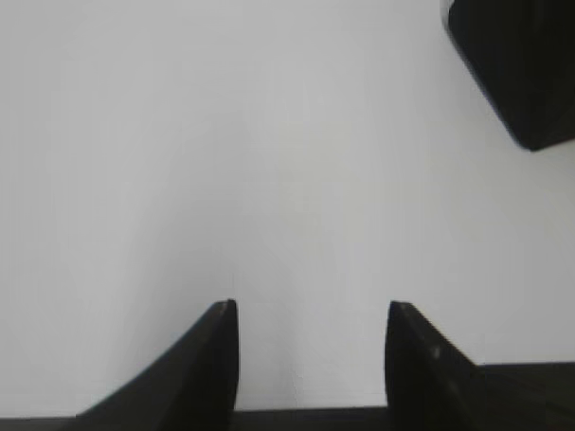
(1) How far is it, along the gripper's heading, from the fingertips to the bag located at (530, 65)?
Solution: 263 millimeters.
(2) What two moves in the plane perpendicular to the gripper's axis would put the TCP in line with the bag located at (530, 65)?
Solution: Right by 163 millimeters and up by 52 millimeters.
